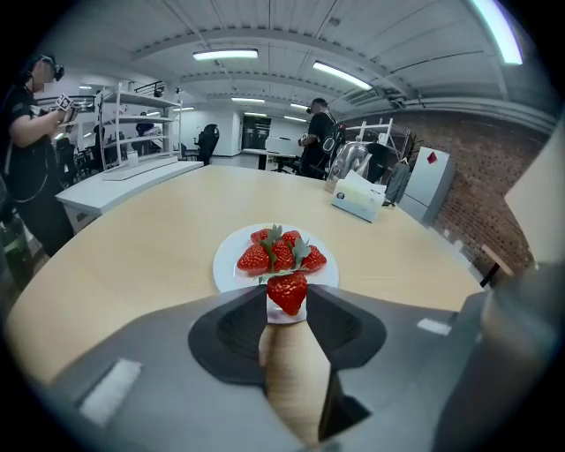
<question>Distance between the strawberry seen at [289, 292] and the plate seen at [229, 272] please
A. 0.023 m B. 0.013 m C. 0.041 m D. 0.073 m</question>
<answer>D</answer>
<question>Compute the depth of the plate seen at [229, 272] in camera coordinates.
A. 0.134 m B. 0.076 m C. 0.043 m D. 0.234 m</question>
<answer>A</answer>
<question>How far are the point at [314, 110] and the point at [320, 301] from each other?
A. 3.738 m B. 1.869 m</question>
<answer>B</answer>
<question>How far into the scene is the strawberry seen at [289, 292], counting from the camera?
A. 0.097 m B. 0.167 m</question>
<answer>A</answer>
<question>The point at [255, 135] nearer to the lens than the point at [314, 110]?
A. Yes B. No</question>
<answer>B</answer>
<question>The point at [220, 125] and the point at [395, 268]: which is further from the camera?
A. the point at [220, 125] B. the point at [395, 268]</question>
<answer>A</answer>
